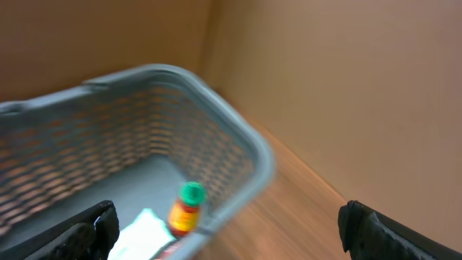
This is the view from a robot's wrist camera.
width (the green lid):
4.1 centimetres
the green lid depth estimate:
40.8 centimetres
